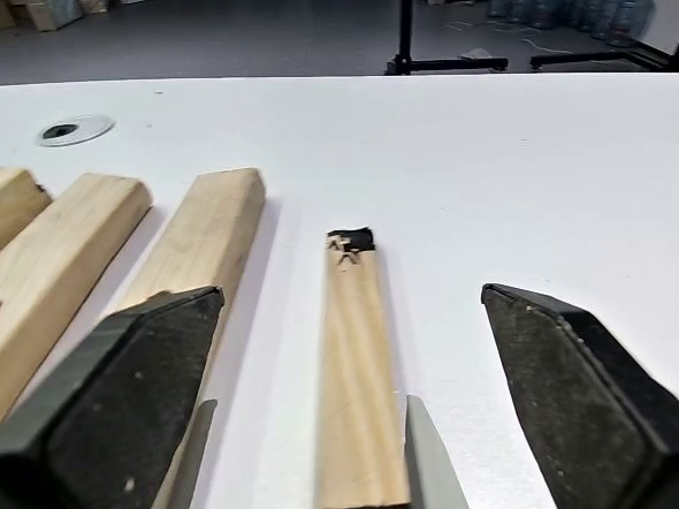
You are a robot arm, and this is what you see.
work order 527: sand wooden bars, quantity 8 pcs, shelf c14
Prompt: Which object lies further away from the lens, the point at (355, 384) or the point at (77, 255)?
Response: the point at (77, 255)

Prompt: How far apart are the point at (341, 378) and the point at (77, 255) in real space, point to point? Report lengths in centimetres.
Response: 13cm

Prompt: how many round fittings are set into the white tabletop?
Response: there's one round fitting in the tabletop.

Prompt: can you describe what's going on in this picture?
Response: a gripper with two dark fingers is over a white table, with a light wooden bar between them that has a black mark at its far end. more wooden bars lie off to the left, near a round fitting set in the tabletop. behind the table there's a grey floor with black stand legs and some big clear bottles.

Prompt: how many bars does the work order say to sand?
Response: the work order says to sand 8 pcs.

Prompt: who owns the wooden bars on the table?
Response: can't tell from the photo

